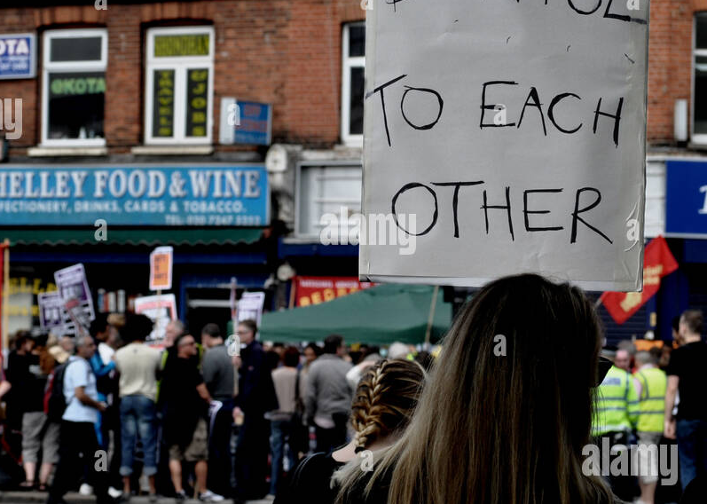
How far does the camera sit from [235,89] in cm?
2273

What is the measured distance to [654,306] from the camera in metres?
21.3

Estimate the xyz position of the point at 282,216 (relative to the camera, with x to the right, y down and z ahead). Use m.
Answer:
(-1.07, -0.54, 22.19)

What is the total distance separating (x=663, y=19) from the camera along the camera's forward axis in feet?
70.1

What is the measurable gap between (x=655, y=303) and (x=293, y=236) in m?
5.44

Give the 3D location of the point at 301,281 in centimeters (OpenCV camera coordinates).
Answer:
(-79, 45, 2213)

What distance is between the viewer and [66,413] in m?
15.0

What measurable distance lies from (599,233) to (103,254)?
19834 millimetres

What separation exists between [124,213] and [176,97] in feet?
6.55

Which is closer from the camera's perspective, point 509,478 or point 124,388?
point 509,478

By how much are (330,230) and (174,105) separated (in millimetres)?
3447

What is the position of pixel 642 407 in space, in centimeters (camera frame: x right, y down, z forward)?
(289, 156, 1469)

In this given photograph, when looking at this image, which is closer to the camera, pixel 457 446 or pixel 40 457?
pixel 457 446

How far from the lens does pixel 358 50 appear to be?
2242 centimetres

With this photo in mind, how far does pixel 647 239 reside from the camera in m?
21.6

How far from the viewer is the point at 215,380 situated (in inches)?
615

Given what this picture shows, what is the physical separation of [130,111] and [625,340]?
8400 millimetres

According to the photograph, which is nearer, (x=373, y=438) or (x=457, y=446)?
(x=457, y=446)

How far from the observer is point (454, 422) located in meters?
2.46

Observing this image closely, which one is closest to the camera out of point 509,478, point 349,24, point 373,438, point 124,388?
point 509,478

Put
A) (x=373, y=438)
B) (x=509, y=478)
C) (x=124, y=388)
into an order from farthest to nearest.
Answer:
(x=124, y=388), (x=373, y=438), (x=509, y=478)

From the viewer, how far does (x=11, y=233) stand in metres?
23.5

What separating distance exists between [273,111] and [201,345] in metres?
4.03
